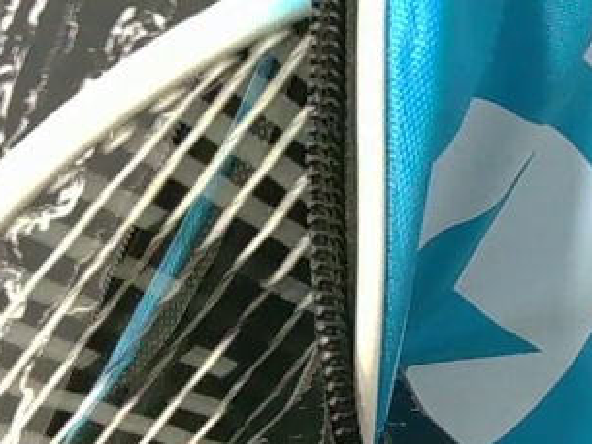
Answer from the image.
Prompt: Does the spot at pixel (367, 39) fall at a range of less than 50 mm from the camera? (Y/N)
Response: N

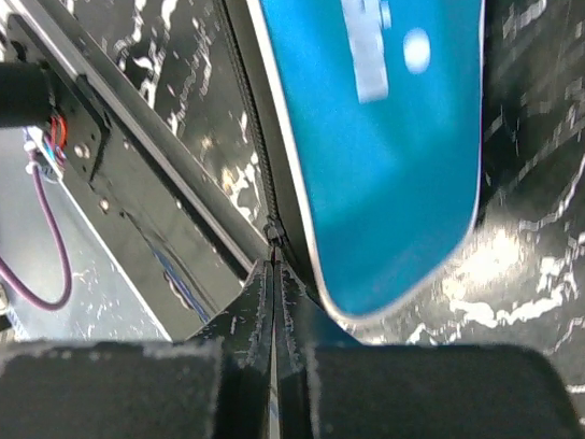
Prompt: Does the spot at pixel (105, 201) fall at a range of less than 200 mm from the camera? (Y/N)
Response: N

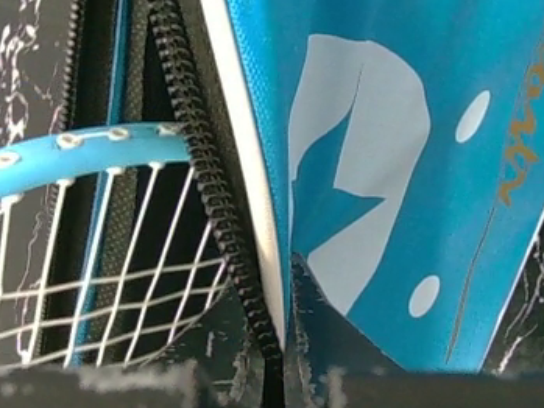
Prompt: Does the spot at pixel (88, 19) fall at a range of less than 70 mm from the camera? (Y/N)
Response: N

